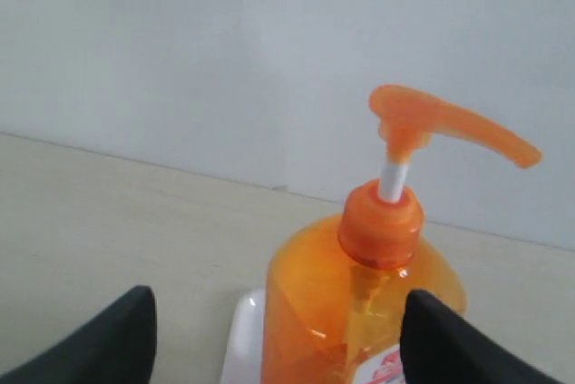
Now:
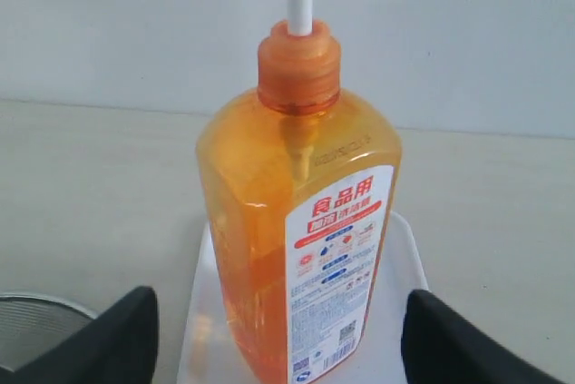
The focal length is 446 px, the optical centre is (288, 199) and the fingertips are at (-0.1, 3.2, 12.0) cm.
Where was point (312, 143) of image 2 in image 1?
[387, 297]
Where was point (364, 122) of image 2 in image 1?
[435, 278]
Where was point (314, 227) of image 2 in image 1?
[379, 374]
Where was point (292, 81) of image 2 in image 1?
[377, 241]
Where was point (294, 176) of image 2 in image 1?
[368, 327]
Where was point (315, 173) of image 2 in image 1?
[389, 328]
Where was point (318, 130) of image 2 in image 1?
[394, 284]
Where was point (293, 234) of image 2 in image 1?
[359, 380]
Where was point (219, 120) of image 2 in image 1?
[294, 245]
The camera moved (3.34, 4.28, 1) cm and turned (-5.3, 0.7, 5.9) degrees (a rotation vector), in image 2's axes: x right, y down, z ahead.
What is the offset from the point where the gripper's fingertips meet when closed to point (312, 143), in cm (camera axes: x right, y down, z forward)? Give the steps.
Same point in image 1: (387, 297)
Lens distortion: small
Corrected for the turn = (387, 297) rotated by (5.3, -0.7, -5.9) degrees = (387, 244)
Parallax in y = 244 - 143 = 101 px
Pixels from centre = 244 - 199 = 45 px
Depth = (focal length · move down - pixels from centre · move ahead) / parallax = (446 · 4.28 - 45 · 1) / 101 = (1908.88 - 45) / 101 = 1863.88 / 101 = 18.5 cm
Right of the camera = (x - centre x) · depth / focal length = (312 - 288) · 18.5 / 446 = 1.0 cm
Down from the camera = (y - centre y) · depth / focal length = (143 - 199) · 18.5 / 446 = -2.3 cm
From the fingertips = (right, down, depth) - fingertips = (1.0, -2.3, 18.5) - (-0.1, 3.2, 12.0) = (1.1, -5.5, 6.5) cm
Would closing now pinch that exact spot? no
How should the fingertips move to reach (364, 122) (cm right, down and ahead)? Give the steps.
Same point in image 1: (435, 278)
Lens distortion: small
Corrected for the turn = (435, 278) rotated by (5.3, -0.7, -5.9) degrees = (433, 221)
Parallax in y = 221 - 122 = 99 px
Pixels from centre = 221 - 199 = 22 px
Depth = (focal length · move down - pixels from centre · move ahead) / parallax = (446 · 4.28 - 22 · 1) / 99 = (1908.88 - 22) / 99 = 1886.88 / 99 = 19.1 cm
Right of the camera = (x - centre x) · depth / focal length = (364 - 288) · 19.1 / 446 = 3.3 cm
Down from the camera = (y - centre y) · depth / focal length = (122 - 199) · 19.1 / 446 = -3.3 cm
From the fingertips = (right, down, depth) - fingertips = (3.3, -3.3, 19.1) - (-0.1, 3.2, 12.0) = (3.4, -6.5, 7.1) cm
Would closing now pinch that exact spot? no
